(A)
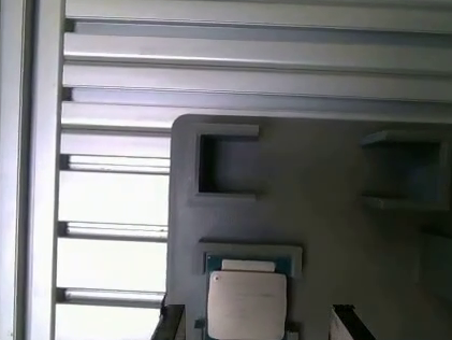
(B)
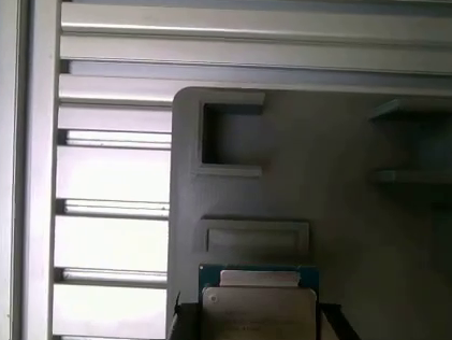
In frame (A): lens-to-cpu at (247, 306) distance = 23cm
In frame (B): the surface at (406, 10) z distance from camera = 24cm
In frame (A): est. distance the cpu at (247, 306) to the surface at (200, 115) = 11cm
